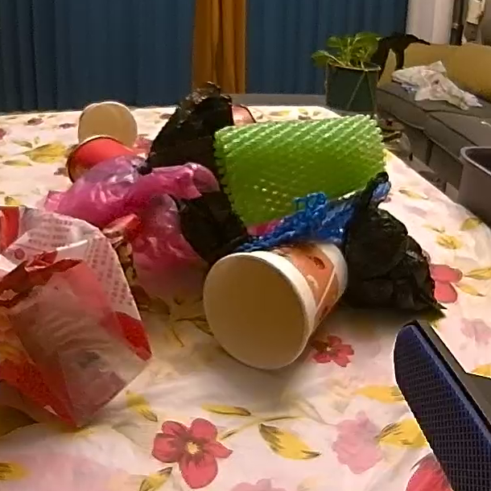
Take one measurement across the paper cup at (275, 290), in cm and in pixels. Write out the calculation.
Physical size ~ 6.7 cm
Edges: (269, 250), (286, 364)
Size in the image = sqrt((286 - 269)**2 + (364 - 250)**2) = 115 px
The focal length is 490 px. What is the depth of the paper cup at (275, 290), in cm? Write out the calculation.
Depth = focal length * physical size / size in the image = 490 * 6.7 / 115 = 28.5 cm
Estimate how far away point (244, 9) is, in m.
3.255
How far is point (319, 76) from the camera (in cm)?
348.9
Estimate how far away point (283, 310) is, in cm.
26.6
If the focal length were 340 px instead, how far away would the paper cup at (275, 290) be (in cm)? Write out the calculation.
Depth = focal length * physical size / size in the image = 340 * 6.7 / 115 = 19.8 cm
